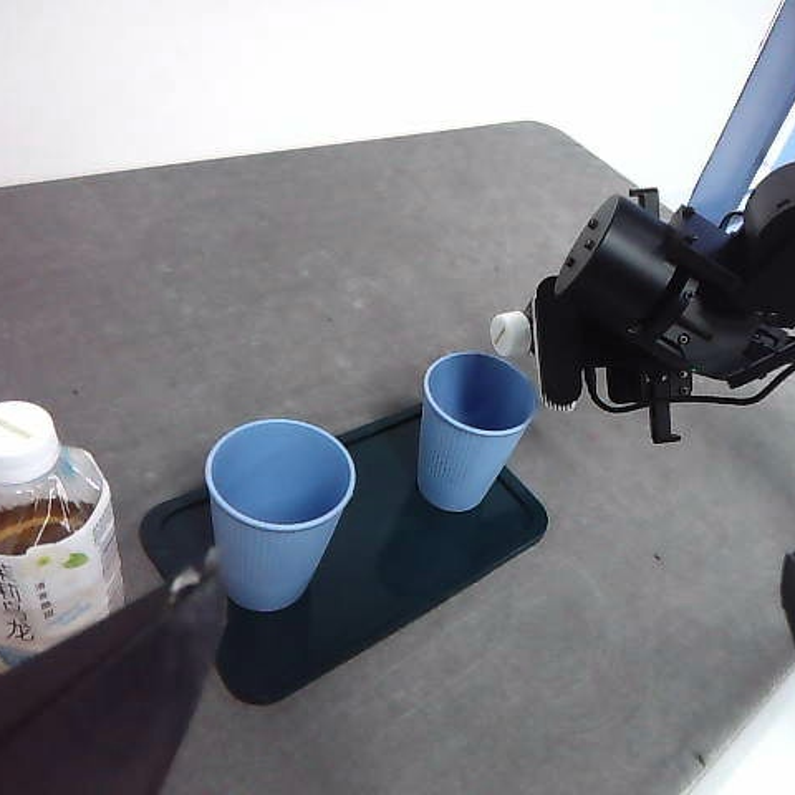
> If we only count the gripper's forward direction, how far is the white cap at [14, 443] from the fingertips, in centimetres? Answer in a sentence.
In the pointing direction, the distance still to close between the jaws and the white cap at [14, 443] is 16.3 centimetres.
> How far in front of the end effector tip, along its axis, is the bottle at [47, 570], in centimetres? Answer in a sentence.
Looking down the gripper's axis, the fingertips are behind the bottle at [47, 570] by 16.5 centimetres.
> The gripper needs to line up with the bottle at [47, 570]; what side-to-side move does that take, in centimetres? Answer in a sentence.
The side-to-side move that centers the gripper on the bottle at [47, 570] is 19.2 centimetres left.
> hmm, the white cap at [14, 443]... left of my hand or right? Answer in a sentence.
For alignment with the white cap at [14, 443], the direction of travel is left.
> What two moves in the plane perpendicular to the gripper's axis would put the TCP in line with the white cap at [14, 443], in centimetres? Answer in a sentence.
Aligning the claw with the white cap at [14, 443] in the end effector's frame takes 19.1 centimetres left and 4.7 centimetres down.
